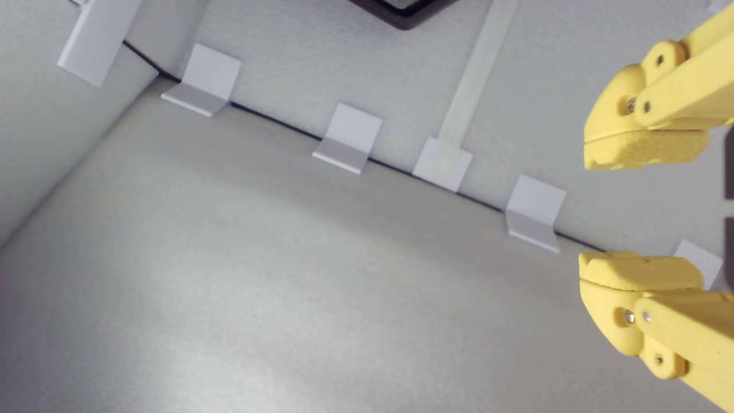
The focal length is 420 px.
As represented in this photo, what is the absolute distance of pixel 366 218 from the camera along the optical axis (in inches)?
23.04

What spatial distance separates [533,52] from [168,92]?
0.564 metres

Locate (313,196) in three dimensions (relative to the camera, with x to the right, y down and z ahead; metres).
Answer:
(-0.059, -0.026, 0.591)

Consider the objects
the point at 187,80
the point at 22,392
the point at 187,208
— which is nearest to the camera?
the point at 22,392

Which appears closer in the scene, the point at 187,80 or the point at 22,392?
the point at 22,392

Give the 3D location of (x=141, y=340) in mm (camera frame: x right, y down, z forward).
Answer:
(-216, 127, 434)

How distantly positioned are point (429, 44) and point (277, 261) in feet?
1.370

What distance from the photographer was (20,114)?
0.430 m

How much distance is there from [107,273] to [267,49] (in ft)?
1.388

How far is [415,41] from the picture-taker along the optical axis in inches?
26.63

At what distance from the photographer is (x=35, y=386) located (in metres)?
0.391

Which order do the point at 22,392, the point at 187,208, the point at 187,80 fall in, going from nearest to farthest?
the point at 22,392, the point at 187,208, the point at 187,80

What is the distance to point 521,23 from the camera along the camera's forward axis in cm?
65.6

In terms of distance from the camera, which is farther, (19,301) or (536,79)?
(536,79)

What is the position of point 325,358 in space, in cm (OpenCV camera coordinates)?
(-3.2, 15.4, 45.7)

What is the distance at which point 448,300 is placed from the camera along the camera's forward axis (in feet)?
1.745

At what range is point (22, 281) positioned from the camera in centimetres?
44.6

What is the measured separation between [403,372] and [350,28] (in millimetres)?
523

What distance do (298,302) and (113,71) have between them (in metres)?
0.381

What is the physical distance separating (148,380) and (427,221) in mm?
391

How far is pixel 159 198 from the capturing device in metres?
0.538

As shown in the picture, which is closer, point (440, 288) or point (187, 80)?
point (440, 288)

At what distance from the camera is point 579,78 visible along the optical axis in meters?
0.649
